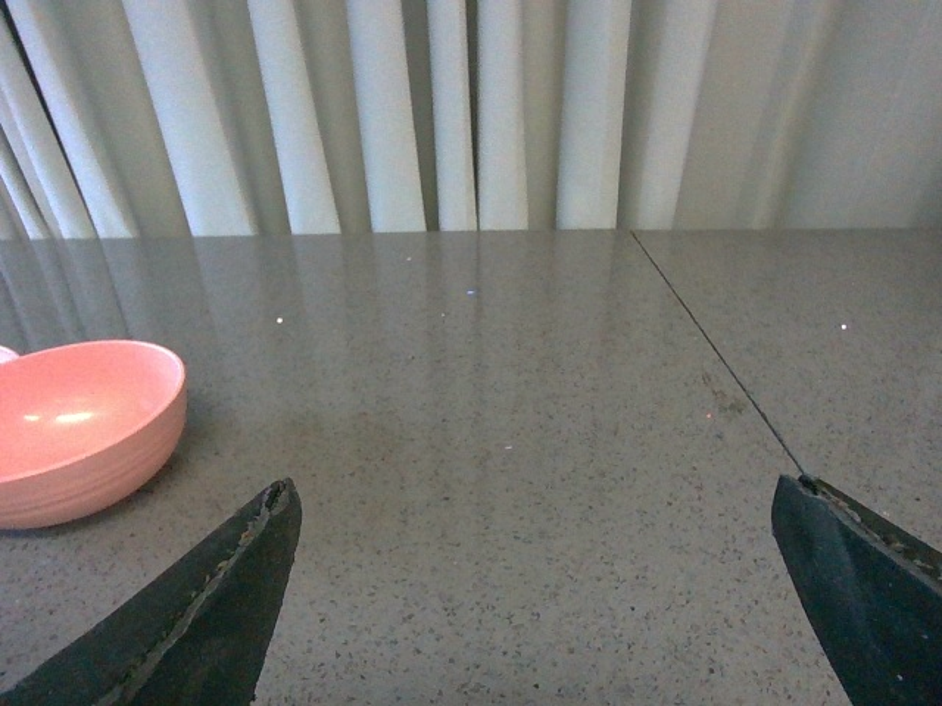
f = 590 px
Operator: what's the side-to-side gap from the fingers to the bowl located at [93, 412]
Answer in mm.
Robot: left: 247 mm
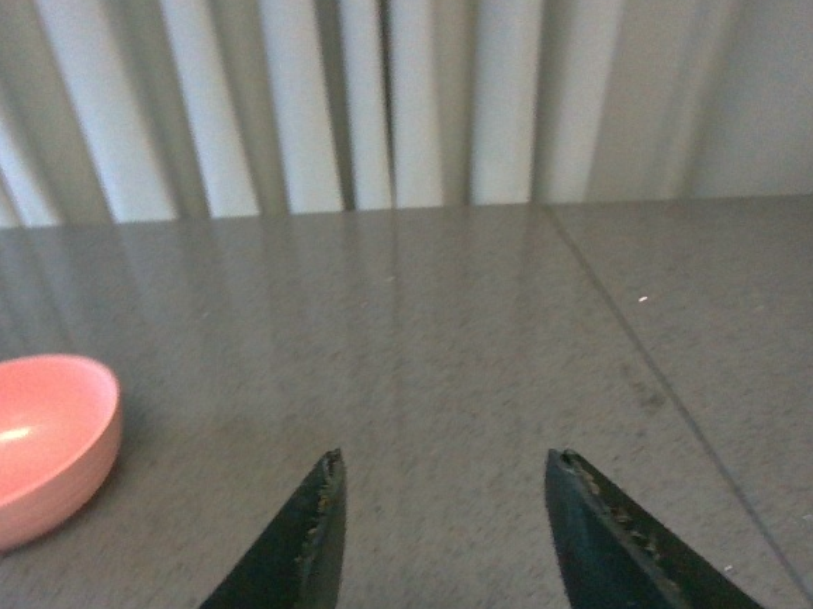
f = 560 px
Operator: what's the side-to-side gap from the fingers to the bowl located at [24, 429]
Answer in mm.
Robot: left: 240 mm
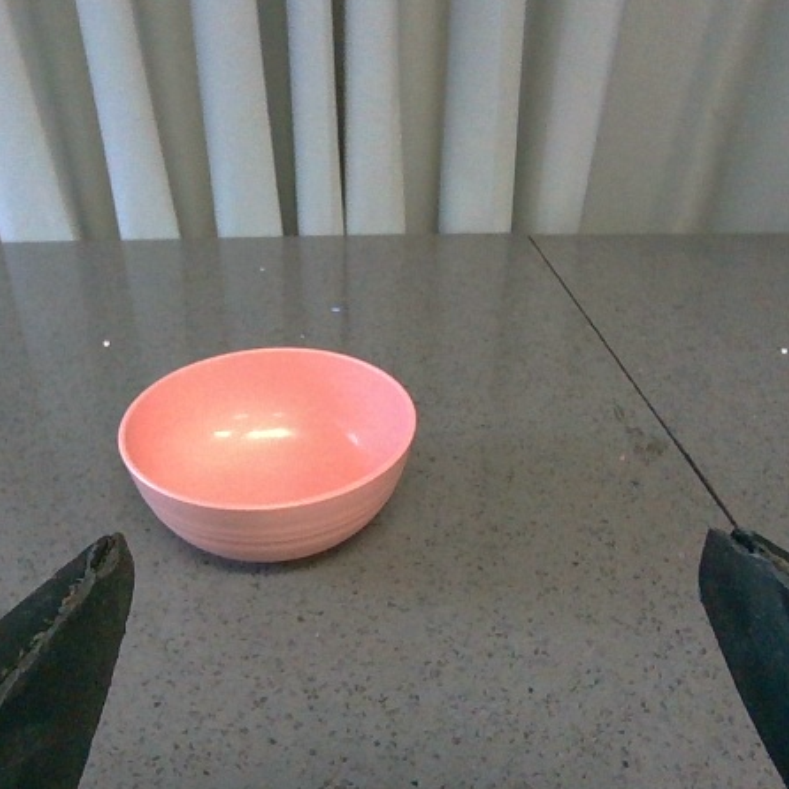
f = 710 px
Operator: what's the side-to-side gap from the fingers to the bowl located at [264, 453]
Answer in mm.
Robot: left: 49 mm
